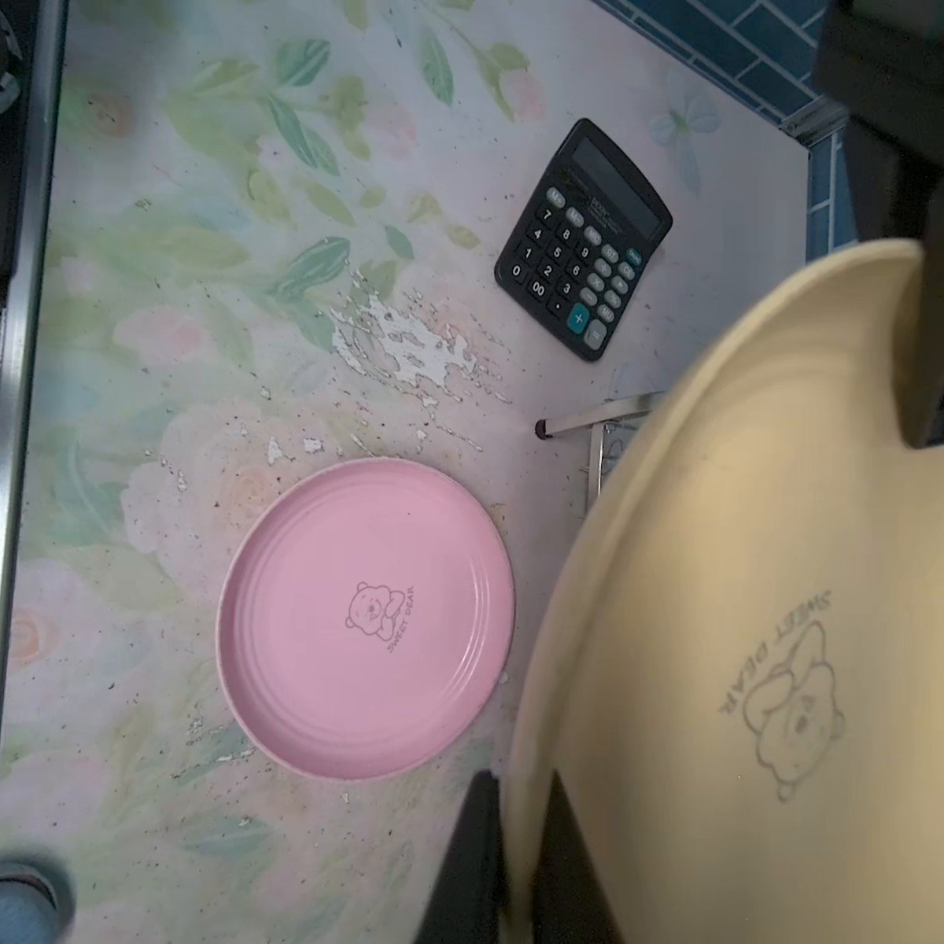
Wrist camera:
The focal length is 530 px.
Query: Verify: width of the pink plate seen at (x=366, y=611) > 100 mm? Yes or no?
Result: yes
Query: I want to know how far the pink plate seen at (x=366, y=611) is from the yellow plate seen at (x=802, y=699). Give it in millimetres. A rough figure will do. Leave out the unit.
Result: 290
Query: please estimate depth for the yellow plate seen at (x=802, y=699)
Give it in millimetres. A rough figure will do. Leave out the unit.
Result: 135
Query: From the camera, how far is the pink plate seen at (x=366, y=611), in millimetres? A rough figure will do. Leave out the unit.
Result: 367
